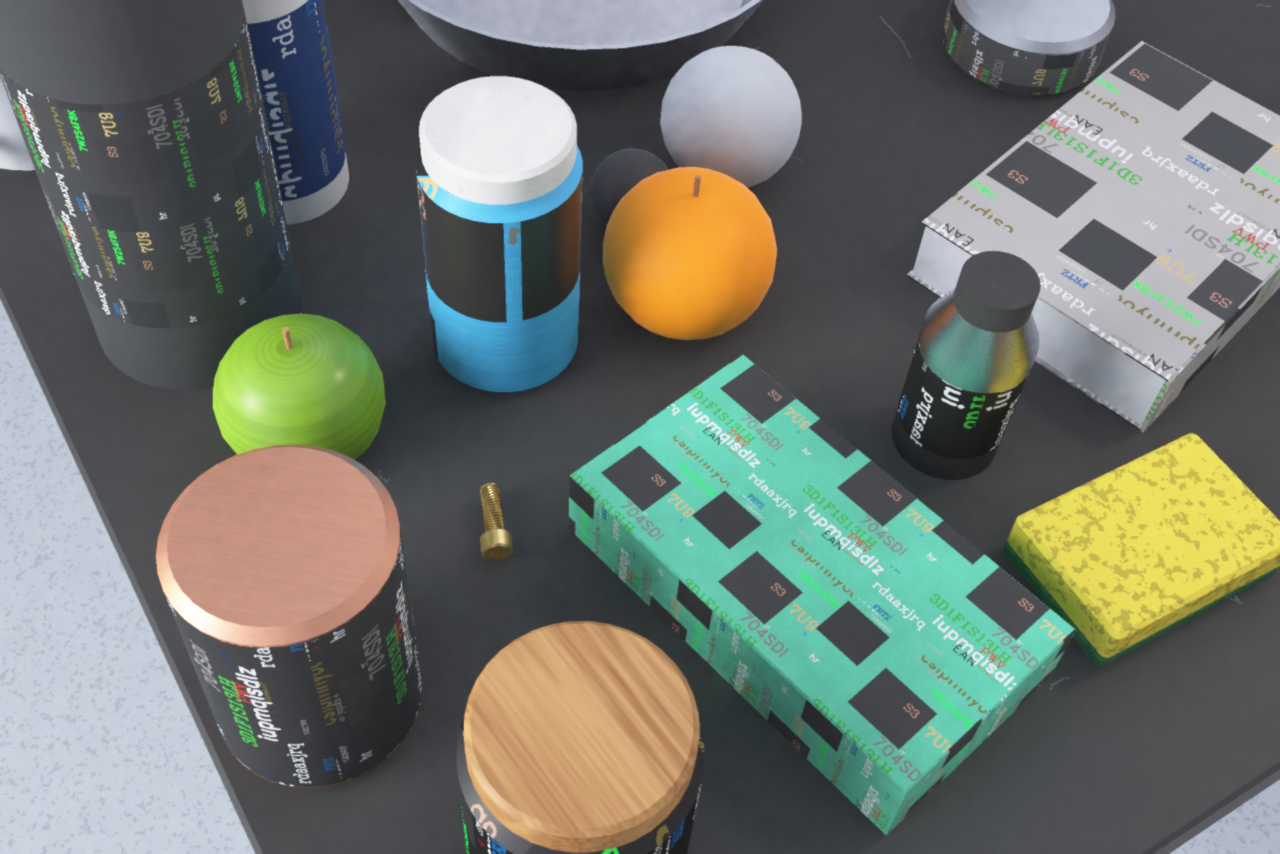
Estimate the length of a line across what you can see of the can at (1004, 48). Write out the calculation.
True size: about 8.0 cm
Endpoints: (945, 48), (1104, 48)
Apparent size = 1104 - 945 = 159 px
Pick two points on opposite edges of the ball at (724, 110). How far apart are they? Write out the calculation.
True size: about 6.4 cm
Endpoints: (665, 93), (799, 132)
Apparent size = sqrt((799 - 665)^2 + (132 - 93)^2) = 140 px
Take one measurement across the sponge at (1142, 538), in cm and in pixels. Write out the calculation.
True size: about 6.5 cm
Endpoints: (1107, 473), (1187, 620)
Apparent size = sqrt((1187 - 1107)^2 + (620 - 473)^2) = 167 px
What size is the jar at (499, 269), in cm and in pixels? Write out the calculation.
True size: about 13.2 cm
Endpoints: (499, 76), (499, 391)
Apparent size = 391 - 76 = 315 px
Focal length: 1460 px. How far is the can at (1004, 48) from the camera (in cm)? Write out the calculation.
Depth = focal length * true size / apparent size = 1460 * 8.0 / 159 = 73.5 cm
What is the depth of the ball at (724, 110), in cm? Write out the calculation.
Depth = focal length * true size / apparent size = 1460 * 6.4 / 140 = 66.7 cm
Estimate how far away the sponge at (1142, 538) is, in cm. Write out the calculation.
Depth = focal length * true size / apparent size = 1460 * 6.5 / 167 = 56.8 cm
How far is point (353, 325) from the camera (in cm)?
64.5
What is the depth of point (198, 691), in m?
0.534
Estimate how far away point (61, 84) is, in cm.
48.9
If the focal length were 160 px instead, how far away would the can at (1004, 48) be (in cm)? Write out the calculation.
Depth = focal length * true size / apparent size = 160 * 8.0 / 159 = 8.1 cm
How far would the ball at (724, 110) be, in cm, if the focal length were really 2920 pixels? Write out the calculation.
Depth = focal length * true size / apparent size = 2920 * 6.4 / 140 = 133.5 cm
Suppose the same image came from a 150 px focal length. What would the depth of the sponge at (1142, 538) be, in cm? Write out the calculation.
Depth = focal length * true size / apparent size = 150 * 6.5 / 167 = 5.8 cm
